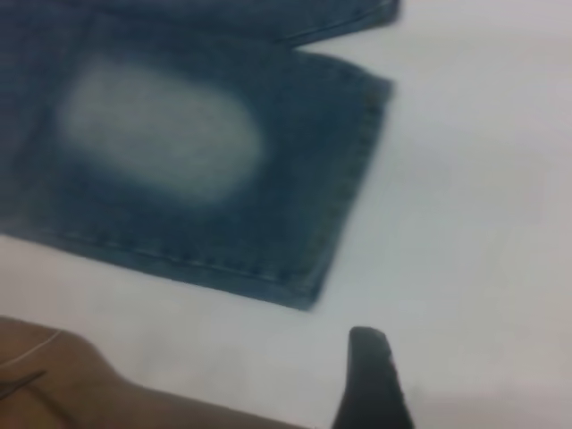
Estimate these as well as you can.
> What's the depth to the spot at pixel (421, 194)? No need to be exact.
40 centimetres
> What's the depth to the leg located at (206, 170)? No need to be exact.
43 centimetres
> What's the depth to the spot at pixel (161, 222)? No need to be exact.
42 centimetres
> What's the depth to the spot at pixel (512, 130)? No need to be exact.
40 centimetres
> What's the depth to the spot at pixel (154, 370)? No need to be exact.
39 centimetres
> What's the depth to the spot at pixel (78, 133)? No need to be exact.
46 centimetres
